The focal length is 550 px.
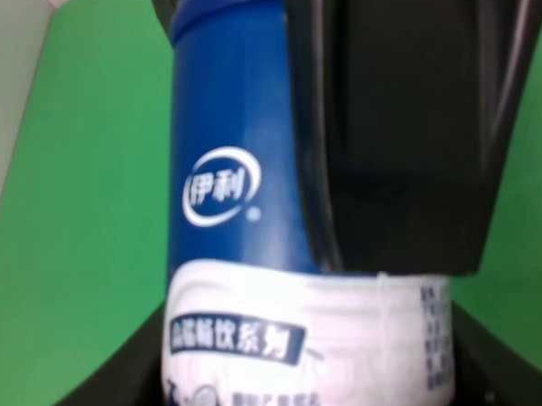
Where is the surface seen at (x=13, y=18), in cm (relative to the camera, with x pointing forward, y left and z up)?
(52.6, 24.2, 17.4)

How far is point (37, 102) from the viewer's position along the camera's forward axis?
20.62 inches

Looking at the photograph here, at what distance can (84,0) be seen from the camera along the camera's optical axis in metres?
0.573

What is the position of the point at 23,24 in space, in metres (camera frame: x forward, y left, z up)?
(0.537, 0.237, 0.172)

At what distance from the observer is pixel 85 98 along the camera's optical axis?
0.494 m

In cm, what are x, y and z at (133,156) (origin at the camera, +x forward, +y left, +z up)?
(42.8, 10.5, 3.6)

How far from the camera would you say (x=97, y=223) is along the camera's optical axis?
0.411 m

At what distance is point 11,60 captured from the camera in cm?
52.0

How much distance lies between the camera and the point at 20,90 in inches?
20.68

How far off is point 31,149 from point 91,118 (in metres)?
0.066

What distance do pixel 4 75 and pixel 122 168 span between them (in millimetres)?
178

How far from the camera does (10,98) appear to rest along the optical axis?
51.5 centimetres

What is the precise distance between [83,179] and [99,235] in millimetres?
63

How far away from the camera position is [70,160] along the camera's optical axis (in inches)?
18.22

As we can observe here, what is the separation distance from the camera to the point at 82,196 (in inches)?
17.08
